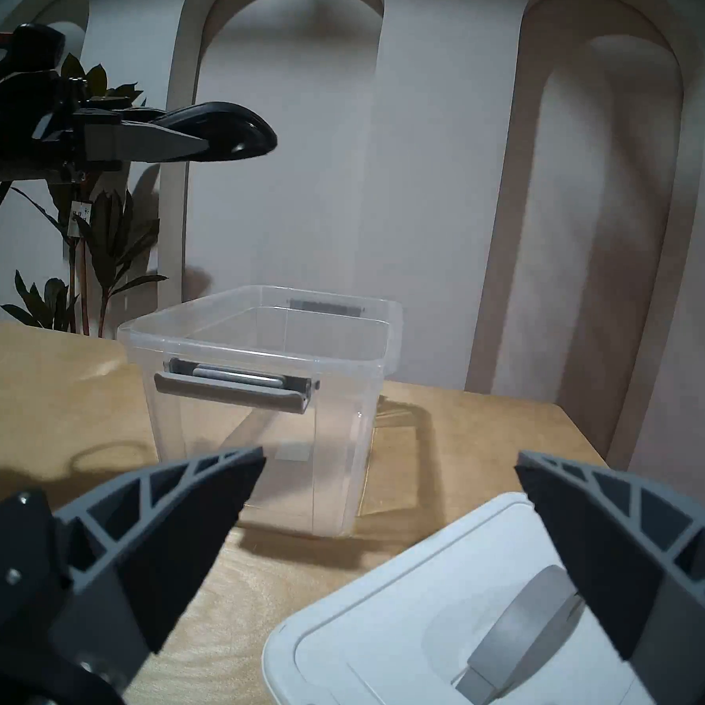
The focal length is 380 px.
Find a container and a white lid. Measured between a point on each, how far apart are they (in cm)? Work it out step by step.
Container: pixel (274, 368), depth ≈ 23.7 cm
White lid: pixel (369, 662), depth ≈ 19.9 cm
Offset across the image ≈ 17.9 cm
Depth offset = 23.7 - 19.9 = 3.8 cm
Distance = √(offset across the image² + depth offset²) = √(17.9² + 3.8²) = 18.3 cm
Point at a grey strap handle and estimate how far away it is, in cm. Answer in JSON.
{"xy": [537, 621], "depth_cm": 19.2}
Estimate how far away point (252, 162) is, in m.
1.56
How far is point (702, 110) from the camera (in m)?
1.29
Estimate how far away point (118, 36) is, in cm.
126.6
